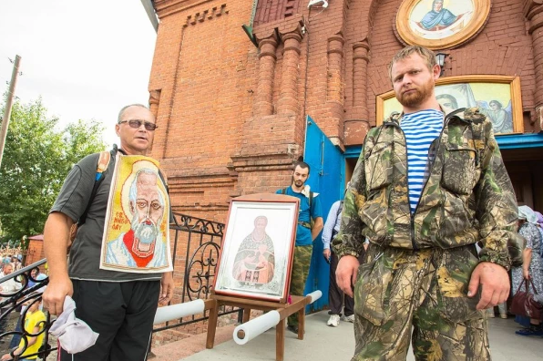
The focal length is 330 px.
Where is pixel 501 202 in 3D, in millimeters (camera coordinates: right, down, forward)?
(972, 94, 1400)

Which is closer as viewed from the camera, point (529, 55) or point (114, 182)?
point (114, 182)

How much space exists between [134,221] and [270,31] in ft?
17.2

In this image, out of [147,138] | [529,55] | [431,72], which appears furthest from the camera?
[529,55]

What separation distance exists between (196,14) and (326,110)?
4.46m

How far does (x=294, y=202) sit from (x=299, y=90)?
120 inches

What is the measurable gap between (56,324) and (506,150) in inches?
252

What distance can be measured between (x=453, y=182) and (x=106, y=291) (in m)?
1.67

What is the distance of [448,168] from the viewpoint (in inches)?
56.9

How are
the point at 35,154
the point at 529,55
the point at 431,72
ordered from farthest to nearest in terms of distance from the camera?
1. the point at 35,154
2. the point at 529,55
3. the point at 431,72

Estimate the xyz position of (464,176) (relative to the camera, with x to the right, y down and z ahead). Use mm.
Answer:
(838, -18, 1439)

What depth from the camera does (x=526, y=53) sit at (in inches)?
199

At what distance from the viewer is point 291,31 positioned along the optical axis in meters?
5.85

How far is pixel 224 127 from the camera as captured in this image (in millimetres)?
6657

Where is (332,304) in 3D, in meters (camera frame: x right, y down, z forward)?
(0.77, 1.57, 4.20)

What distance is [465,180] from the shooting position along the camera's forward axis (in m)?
1.43

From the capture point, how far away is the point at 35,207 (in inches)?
685

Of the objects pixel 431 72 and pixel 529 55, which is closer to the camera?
pixel 431 72

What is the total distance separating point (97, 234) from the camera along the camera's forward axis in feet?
5.44

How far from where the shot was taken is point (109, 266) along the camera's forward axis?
1.61 meters

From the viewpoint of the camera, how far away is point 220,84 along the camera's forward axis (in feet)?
23.0

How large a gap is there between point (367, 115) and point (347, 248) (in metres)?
4.47

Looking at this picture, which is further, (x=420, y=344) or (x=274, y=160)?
(x=274, y=160)
